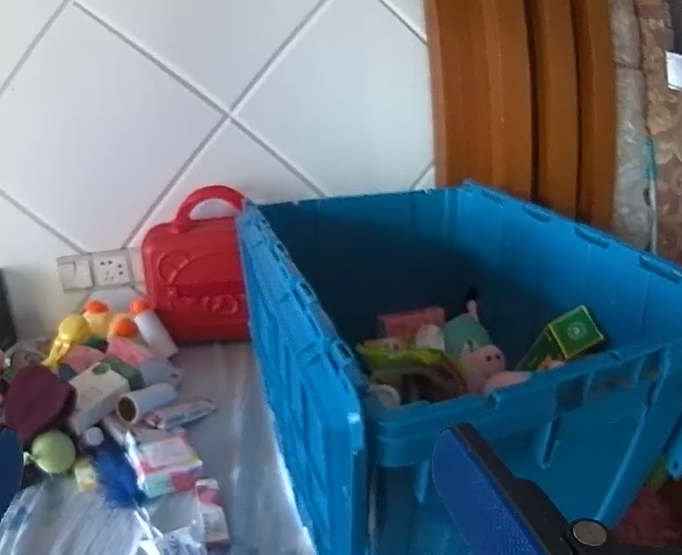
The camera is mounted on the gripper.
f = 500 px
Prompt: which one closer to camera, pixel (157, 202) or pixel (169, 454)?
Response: Pixel (169, 454).

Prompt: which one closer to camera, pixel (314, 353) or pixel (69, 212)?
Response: Pixel (314, 353).

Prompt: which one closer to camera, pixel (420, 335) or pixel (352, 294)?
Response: Pixel (420, 335).

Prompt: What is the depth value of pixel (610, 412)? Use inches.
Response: 13.3 in.

